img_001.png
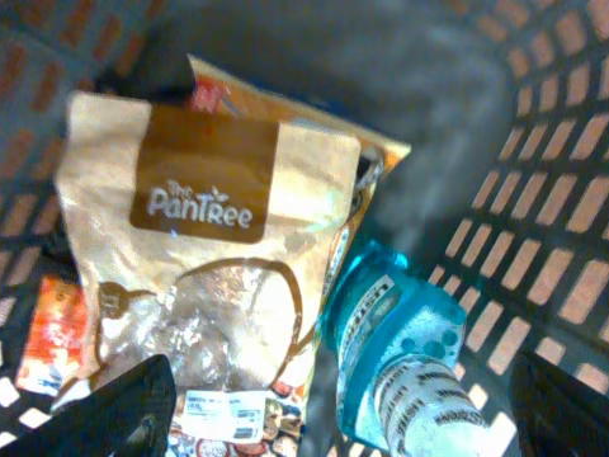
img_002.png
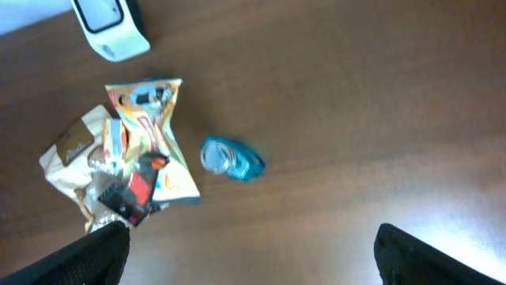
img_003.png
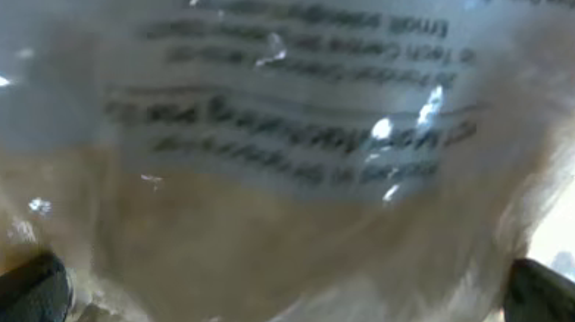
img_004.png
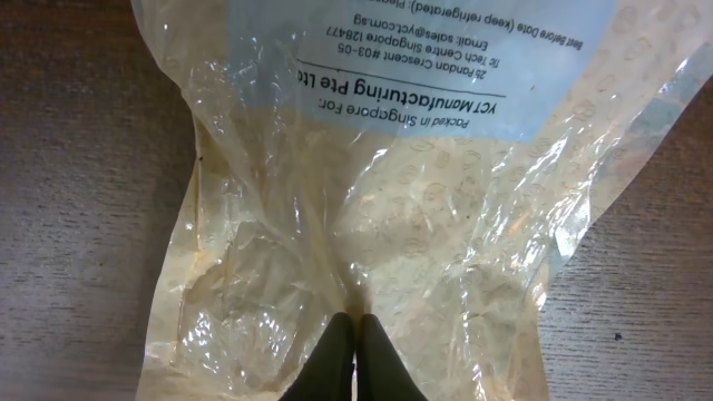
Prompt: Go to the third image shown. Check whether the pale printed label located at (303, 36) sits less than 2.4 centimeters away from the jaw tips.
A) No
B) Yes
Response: A

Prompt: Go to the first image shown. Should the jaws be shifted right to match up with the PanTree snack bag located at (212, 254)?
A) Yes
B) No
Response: B

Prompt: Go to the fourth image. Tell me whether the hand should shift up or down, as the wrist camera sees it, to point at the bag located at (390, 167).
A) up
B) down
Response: A

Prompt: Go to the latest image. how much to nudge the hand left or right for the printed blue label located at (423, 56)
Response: 1.8 centimeters to the right

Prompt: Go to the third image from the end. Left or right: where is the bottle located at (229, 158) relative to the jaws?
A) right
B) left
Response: B

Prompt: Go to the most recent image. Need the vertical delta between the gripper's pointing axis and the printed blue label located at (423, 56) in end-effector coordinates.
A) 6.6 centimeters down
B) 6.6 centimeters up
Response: B

